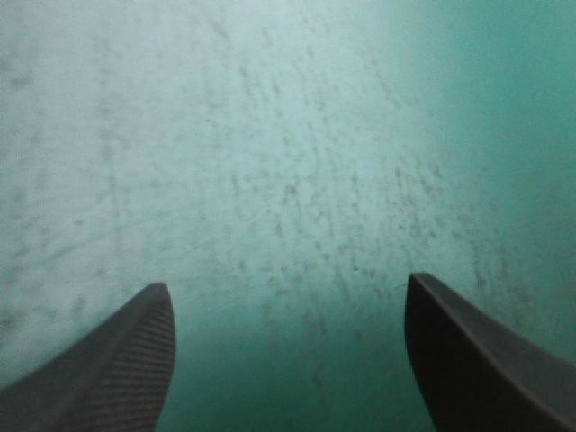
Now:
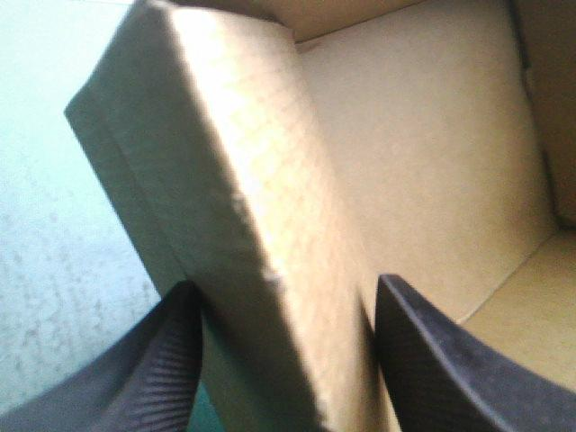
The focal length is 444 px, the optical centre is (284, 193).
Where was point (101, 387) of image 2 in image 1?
on the gripper
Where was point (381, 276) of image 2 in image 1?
on the gripper
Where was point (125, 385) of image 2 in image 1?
on the gripper
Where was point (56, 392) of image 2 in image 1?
on the gripper
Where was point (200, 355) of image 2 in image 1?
on the gripper
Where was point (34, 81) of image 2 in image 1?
out of view
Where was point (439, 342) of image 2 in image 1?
on the gripper
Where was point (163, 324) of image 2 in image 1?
on the gripper
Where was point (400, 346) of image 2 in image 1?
on the gripper
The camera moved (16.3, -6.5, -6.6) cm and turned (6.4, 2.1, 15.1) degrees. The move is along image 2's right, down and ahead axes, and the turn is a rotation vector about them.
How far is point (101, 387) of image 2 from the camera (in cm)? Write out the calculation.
Same point in image 1: it moves with the camera, so can't triangulate
Depth by eye ≈ 7.1 cm
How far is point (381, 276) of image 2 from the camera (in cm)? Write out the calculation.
Same point in image 1: it moves with the camera, so can't triangulate
Depth by eye ≈ 11.5 cm
